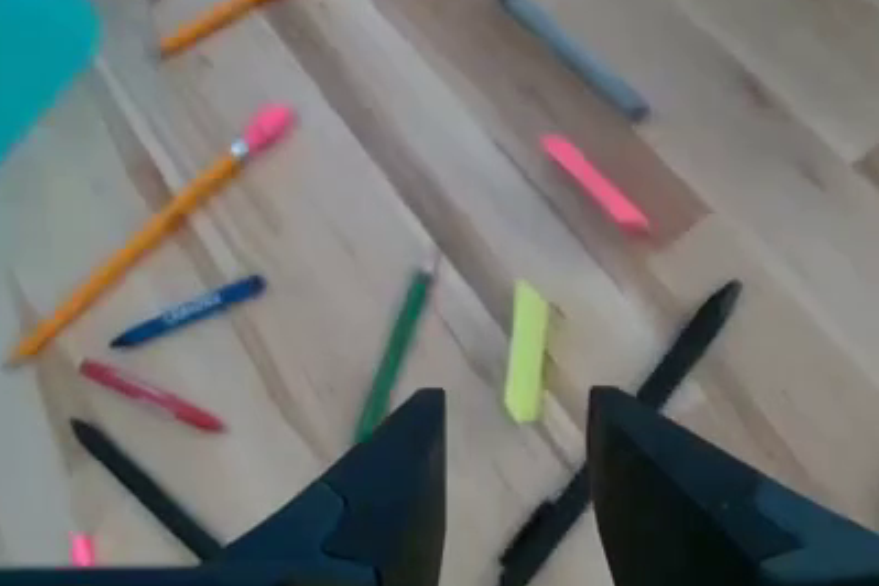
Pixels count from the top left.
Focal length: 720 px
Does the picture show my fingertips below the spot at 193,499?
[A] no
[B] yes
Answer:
[A] no
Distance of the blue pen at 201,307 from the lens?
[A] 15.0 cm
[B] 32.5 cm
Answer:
[B] 32.5 cm
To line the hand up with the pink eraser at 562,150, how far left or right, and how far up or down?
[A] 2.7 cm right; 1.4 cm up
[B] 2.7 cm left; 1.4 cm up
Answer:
[A] 2.7 cm right; 1.4 cm up
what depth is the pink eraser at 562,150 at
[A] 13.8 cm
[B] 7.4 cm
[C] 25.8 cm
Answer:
[C] 25.8 cm
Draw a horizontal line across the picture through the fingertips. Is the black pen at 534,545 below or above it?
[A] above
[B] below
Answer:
[B] below
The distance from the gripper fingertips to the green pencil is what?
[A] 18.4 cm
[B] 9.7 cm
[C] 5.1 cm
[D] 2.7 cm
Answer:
[A] 18.4 cm
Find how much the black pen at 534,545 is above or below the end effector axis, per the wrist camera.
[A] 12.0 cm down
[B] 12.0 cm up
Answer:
[A] 12.0 cm down
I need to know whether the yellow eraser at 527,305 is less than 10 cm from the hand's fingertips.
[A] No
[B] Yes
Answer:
[A] No
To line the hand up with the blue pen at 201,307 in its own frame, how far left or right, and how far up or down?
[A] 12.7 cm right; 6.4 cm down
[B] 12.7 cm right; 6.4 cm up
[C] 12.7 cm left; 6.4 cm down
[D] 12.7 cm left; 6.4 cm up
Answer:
[C] 12.7 cm left; 6.4 cm down
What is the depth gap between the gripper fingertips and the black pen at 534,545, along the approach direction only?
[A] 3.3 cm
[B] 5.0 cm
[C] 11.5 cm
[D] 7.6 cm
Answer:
[C] 11.5 cm
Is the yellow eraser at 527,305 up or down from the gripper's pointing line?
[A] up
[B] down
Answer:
[B] down
